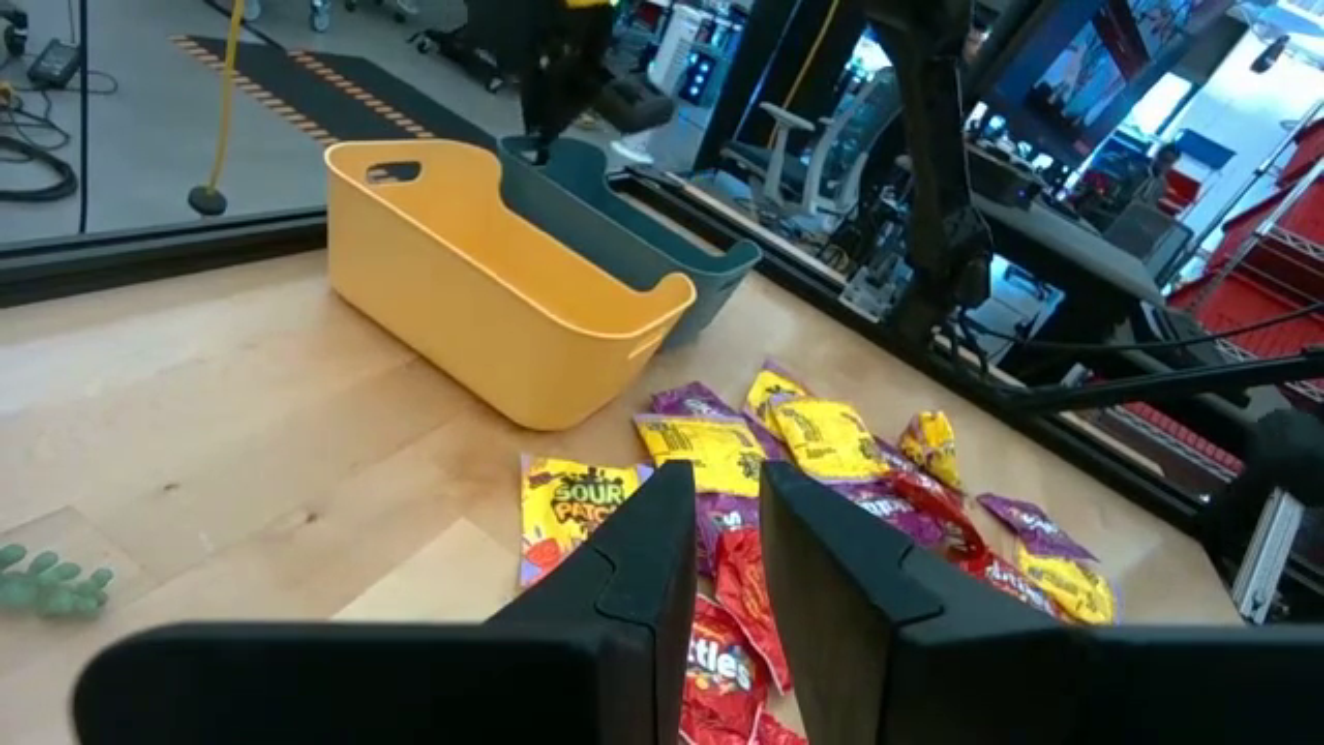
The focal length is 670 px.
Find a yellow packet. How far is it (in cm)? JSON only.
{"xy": [830, 441], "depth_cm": 47.5}
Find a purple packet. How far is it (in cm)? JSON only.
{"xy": [1045, 539], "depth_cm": 51.3}
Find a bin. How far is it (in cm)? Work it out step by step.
Position in the image: (503, 307)
Opposite edges: (330, 177), (637, 373)
Size in pixels = √((637 - 330)² + (373 - 177)²) = 364 px
True size ≈ 19.5 cm
Depth = focal length × true size / size in pixels = 670 × 19.5 / 364 = 35.9 cm
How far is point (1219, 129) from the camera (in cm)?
290.6
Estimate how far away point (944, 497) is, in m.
0.439
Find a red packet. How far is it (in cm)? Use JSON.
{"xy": [741, 582], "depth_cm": 31.5}
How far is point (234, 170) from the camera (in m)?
2.119
